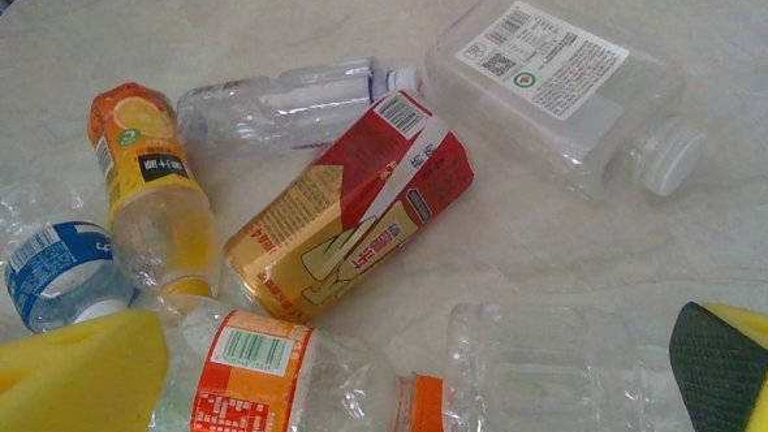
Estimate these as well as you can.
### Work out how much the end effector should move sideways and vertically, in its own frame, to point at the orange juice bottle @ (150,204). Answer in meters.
The gripper should go 0.166 m left and 0.105 m down.

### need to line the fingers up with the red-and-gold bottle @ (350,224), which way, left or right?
I'm going with left.

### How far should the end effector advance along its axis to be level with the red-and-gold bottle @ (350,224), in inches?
6.1 in or so.

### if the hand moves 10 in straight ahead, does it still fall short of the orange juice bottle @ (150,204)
nope

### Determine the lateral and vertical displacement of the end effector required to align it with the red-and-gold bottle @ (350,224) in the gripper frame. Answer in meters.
To line the gripper up with the red-and-gold bottle @ (350,224) in its own frame, it should move 0.034 m left and 0.086 m down.

